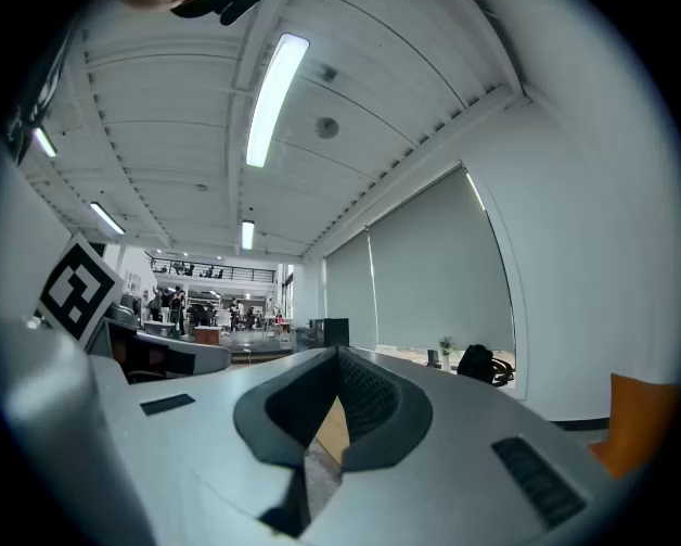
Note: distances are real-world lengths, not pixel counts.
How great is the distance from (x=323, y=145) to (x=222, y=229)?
272.2 cm

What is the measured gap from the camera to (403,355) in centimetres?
201.1

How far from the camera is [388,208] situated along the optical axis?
7.242 feet

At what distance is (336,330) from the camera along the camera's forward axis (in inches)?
88.74

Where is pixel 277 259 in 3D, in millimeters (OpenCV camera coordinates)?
(-1751, -354, 4340)

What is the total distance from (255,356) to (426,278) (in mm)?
3800

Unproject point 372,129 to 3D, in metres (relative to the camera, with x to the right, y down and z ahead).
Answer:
(0.332, -1.491, 1.355)

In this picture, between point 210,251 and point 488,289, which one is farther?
point 210,251

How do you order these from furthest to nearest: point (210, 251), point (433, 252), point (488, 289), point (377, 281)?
point (210, 251), point (377, 281), point (433, 252), point (488, 289)

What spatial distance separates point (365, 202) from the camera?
2359mm

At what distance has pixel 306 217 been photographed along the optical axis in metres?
2.918

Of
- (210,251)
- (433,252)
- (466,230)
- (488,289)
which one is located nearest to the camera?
(488,289)

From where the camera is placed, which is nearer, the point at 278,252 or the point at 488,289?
the point at 488,289

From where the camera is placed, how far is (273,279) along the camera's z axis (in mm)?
5120

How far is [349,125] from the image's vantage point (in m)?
1.307

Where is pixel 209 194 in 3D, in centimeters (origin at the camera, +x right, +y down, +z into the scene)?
(-198.6, -117.1, 194.9)

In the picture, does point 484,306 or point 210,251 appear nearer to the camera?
point 484,306

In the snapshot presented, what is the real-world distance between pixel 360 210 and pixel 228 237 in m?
2.999

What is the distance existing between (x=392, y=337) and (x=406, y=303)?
523 mm

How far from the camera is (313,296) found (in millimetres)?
4070

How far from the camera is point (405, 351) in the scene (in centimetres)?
200.4

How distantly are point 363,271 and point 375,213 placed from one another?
38.68 inches

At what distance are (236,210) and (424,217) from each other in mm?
2769
